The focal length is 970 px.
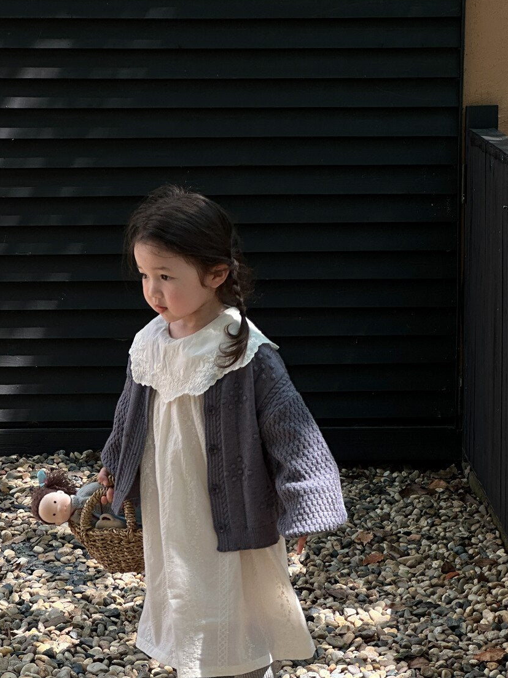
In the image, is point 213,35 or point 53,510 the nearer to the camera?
point 53,510

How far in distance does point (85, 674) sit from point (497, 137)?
2.57m

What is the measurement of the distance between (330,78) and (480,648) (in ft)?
8.29

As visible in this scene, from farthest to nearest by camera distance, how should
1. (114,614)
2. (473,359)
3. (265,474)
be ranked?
1. (473,359)
2. (114,614)
3. (265,474)

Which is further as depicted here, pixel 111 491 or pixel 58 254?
pixel 58 254

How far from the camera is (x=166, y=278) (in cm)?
229

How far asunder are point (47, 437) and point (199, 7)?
2130 millimetres

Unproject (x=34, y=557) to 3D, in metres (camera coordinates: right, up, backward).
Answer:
(-0.85, -0.85, -3.77)

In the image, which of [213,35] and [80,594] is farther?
[213,35]

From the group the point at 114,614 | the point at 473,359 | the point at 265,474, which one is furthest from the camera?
the point at 473,359

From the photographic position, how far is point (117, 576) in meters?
3.58

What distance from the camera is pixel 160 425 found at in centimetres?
238

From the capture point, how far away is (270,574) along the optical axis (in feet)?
7.92

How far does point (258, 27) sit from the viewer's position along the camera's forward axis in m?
4.31

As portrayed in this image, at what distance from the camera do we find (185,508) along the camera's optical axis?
2.34 meters

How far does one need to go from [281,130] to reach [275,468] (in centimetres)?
241

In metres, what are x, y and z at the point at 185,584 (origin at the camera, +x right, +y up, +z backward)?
(-0.17, -0.59, -2.34)

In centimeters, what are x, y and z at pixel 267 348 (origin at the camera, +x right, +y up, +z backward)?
(3, -2, -236)

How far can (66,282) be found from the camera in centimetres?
456

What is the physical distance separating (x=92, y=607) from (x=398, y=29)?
9.05 ft

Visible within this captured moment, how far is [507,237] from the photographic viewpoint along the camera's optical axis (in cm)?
354

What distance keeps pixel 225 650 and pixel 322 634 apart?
90cm

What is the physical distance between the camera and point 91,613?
331cm
